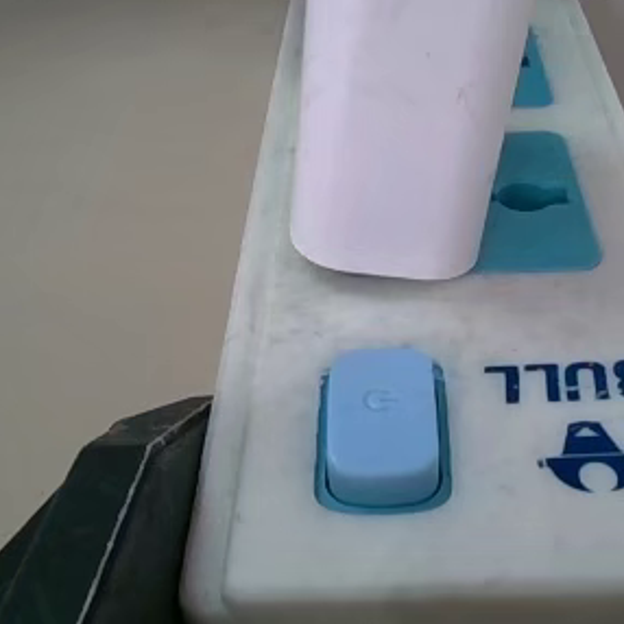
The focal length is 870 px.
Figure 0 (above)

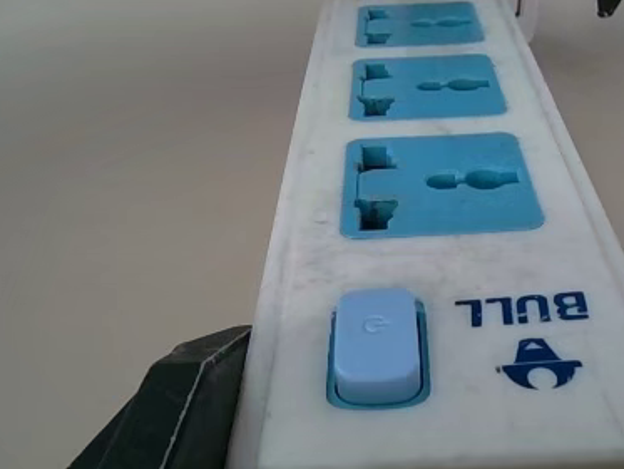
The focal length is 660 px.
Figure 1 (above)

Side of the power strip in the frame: right.
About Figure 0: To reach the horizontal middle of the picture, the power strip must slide left.
